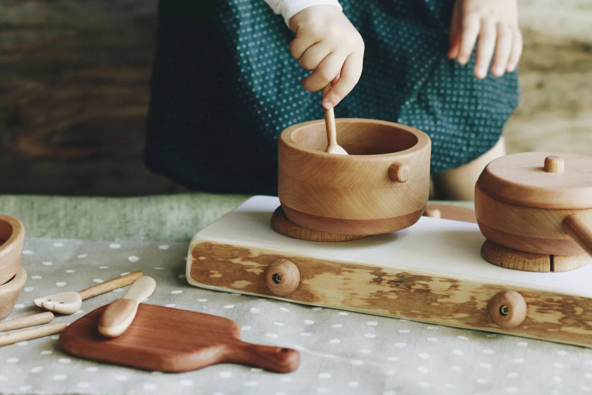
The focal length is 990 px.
Input: What's the camera's distance to the wooden spoon located at (79, 296)?
A) 1.196 metres
B) 0.720 metres
Output: B)
